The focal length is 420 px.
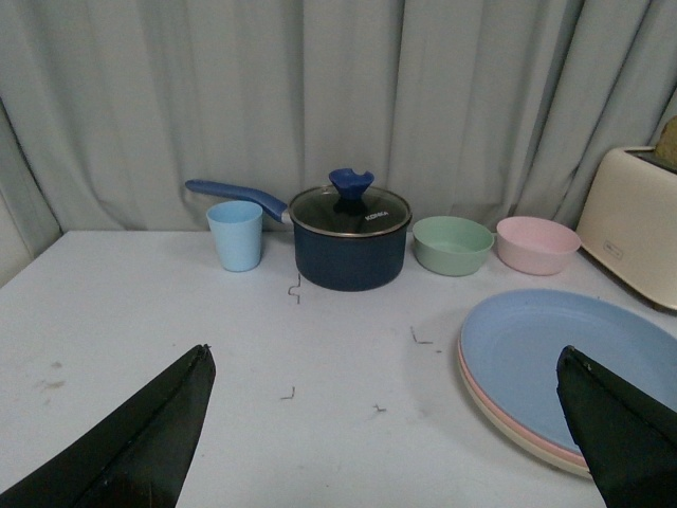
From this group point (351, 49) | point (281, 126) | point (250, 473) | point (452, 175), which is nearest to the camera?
point (250, 473)

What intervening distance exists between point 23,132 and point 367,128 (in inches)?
19.00

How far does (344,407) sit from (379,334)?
11.4 cm

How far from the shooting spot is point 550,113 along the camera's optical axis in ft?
1.970

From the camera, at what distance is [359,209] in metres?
0.565

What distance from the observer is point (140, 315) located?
0.522m

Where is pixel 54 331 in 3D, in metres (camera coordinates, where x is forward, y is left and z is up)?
(0.494, 0.335, -0.084)

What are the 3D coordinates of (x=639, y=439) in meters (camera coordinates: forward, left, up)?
(0.076, -0.054, -0.032)

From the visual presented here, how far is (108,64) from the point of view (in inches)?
20.82

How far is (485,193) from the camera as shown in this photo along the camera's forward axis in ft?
2.221

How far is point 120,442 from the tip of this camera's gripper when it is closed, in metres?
0.056

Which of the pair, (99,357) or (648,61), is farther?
(648,61)

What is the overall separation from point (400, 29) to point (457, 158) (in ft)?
0.641

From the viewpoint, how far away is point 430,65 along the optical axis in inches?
21.37

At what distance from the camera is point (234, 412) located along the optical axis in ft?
1.304

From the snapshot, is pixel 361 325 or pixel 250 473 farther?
pixel 361 325

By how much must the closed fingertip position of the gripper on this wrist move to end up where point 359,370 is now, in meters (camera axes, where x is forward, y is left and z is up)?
(0.343, -0.013, -0.095)

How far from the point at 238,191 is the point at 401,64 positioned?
0.285 m

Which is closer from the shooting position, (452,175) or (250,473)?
(250,473)

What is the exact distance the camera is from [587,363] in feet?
0.297

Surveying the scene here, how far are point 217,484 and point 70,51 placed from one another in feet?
1.794

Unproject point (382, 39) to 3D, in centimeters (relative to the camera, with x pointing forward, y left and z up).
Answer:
(52.8, -5.5, 27.7)

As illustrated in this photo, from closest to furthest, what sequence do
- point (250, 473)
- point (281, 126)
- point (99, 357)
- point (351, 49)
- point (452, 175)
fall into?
point (250, 473) → point (99, 357) → point (351, 49) → point (281, 126) → point (452, 175)

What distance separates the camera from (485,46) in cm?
54.5

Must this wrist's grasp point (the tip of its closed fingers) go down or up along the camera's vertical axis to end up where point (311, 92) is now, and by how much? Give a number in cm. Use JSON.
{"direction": "up", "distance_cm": 24.4}

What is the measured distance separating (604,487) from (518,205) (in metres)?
0.662

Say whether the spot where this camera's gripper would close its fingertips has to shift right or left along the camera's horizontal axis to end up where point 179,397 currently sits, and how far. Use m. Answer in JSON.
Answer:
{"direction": "left", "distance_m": 0.040}
